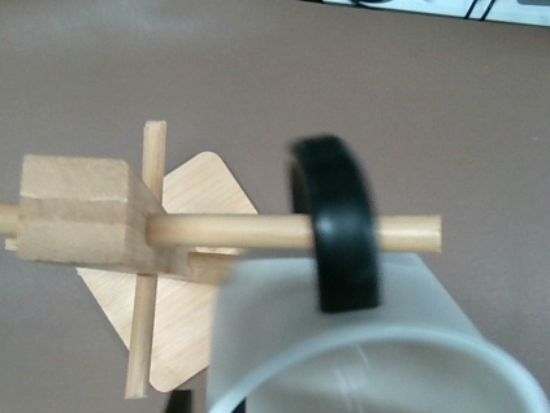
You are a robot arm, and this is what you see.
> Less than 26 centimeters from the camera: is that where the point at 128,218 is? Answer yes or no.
Yes
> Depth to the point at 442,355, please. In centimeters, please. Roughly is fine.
I'd say 19 centimeters.
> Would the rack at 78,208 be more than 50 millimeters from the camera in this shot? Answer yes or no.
Yes
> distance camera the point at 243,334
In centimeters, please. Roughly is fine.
The depth is 16 centimeters.
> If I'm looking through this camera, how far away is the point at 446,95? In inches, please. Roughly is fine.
The camera is 20 inches from the point at 446,95.
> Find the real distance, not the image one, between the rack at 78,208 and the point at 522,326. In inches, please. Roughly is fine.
roughly 18 inches
